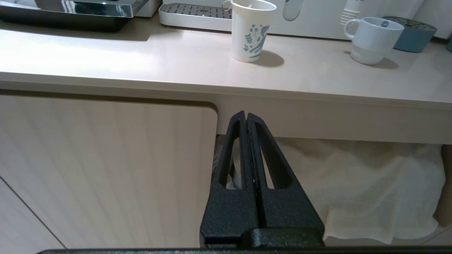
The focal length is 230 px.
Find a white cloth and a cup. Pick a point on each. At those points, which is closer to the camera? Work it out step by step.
White cloth: at (372, 182), depth: about 69.7 cm
Cup: at (379, 32), depth: about 42.3 cm
Compare the depths: 42.3 < 69.7
Answer: cup
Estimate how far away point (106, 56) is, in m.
0.373
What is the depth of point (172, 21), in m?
0.489
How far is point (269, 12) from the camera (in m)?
0.358
